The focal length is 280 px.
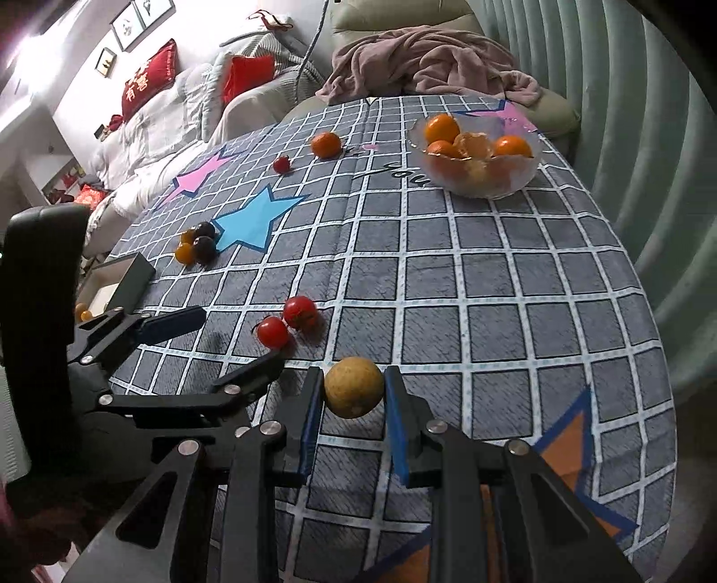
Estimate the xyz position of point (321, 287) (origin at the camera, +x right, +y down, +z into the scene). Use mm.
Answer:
(-21, -14, 192)

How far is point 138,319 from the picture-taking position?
14.1cm

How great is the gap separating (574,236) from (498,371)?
0.452 feet

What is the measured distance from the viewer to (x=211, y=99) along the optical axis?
832mm

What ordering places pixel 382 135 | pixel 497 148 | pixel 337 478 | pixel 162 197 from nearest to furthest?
1. pixel 337 478
2. pixel 497 148
3. pixel 382 135
4. pixel 162 197

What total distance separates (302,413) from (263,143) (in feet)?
1.717

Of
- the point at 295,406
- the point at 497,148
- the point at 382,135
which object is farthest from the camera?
the point at 382,135

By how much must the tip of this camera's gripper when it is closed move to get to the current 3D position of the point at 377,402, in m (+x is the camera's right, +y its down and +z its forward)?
(0.009, 0.004, -0.019)

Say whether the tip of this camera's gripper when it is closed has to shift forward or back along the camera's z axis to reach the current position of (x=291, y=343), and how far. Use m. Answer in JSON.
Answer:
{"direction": "forward", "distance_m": 0.043}

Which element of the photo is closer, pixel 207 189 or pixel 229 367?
pixel 229 367

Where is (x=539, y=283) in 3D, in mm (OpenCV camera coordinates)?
(123, -15, 151)

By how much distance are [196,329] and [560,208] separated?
318 millimetres

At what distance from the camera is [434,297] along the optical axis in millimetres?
166

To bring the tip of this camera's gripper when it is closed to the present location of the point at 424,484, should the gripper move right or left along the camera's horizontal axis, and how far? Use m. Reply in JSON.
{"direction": "right", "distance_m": 0.019}

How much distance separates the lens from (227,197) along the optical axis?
1.092 feet

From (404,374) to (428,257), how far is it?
85 millimetres

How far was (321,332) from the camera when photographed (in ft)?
0.561

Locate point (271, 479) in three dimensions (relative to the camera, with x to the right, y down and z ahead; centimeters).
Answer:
(-2.2, 4.6, 6.2)

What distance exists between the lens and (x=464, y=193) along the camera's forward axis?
202 millimetres

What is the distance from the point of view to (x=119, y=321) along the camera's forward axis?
0.138 m

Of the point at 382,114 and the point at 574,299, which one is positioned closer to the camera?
the point at 574,299

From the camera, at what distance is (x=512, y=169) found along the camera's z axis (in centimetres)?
16.5

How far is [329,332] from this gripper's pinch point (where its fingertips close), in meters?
0.048

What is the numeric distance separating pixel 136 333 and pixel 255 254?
12.8 centimetres

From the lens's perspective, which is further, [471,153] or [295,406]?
[471,153]

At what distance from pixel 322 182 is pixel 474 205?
6.38 inches

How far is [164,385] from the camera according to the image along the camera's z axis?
0.588ft
